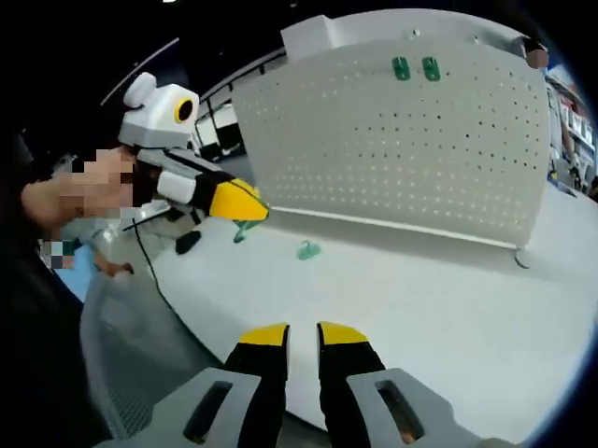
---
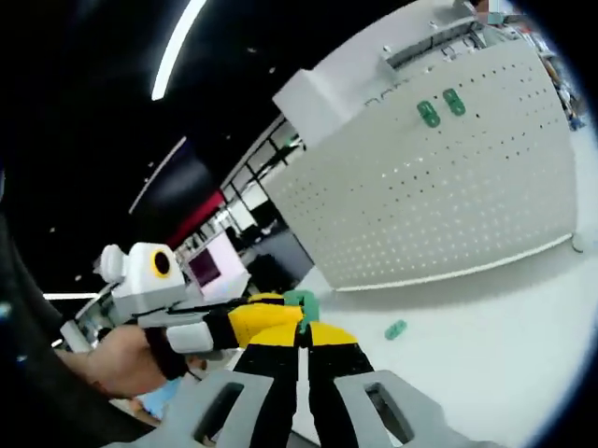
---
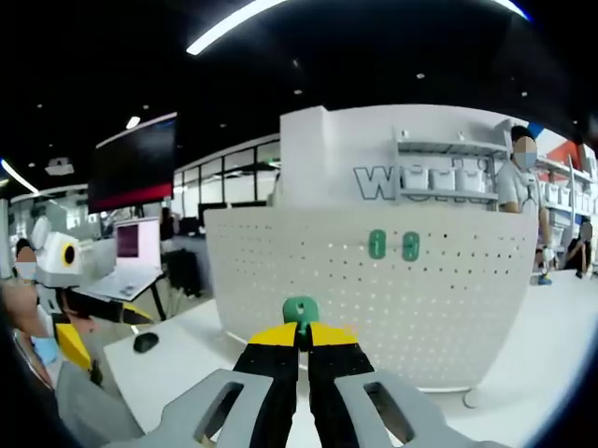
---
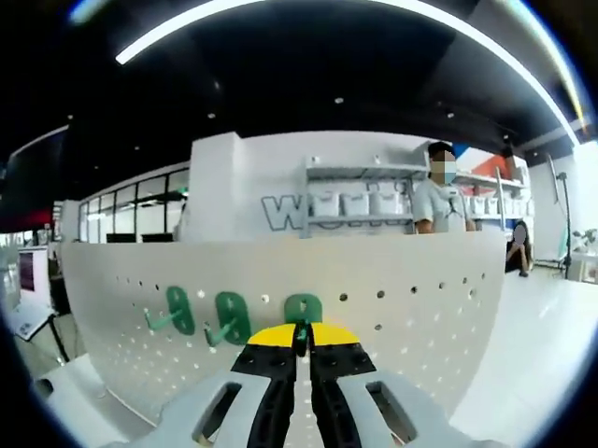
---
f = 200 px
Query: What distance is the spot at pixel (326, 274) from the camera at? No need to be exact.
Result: 13 centimeters
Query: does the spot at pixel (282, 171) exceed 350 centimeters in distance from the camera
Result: no
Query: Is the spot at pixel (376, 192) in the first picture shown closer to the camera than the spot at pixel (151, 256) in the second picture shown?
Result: no
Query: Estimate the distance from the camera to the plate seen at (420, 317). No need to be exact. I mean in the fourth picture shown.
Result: 12 centimeters
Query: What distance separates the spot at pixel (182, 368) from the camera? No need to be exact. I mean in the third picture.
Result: 34 centimeters
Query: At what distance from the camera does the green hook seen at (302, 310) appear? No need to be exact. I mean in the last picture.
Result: 13 centimeters
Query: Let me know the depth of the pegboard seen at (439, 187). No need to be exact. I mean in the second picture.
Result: 27 centimeters
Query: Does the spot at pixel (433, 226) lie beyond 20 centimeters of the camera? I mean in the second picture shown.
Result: yes
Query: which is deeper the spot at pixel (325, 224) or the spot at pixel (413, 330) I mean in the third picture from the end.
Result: the spot at pixel (325, 224)
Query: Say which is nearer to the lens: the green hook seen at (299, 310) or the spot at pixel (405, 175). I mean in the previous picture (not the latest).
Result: the green hook seen at (299, 310)
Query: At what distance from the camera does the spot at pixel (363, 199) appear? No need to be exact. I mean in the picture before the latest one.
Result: 268 centimeters
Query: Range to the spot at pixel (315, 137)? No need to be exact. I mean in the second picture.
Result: 267 centimeters
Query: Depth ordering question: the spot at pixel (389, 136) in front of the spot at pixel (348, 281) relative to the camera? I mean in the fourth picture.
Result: no
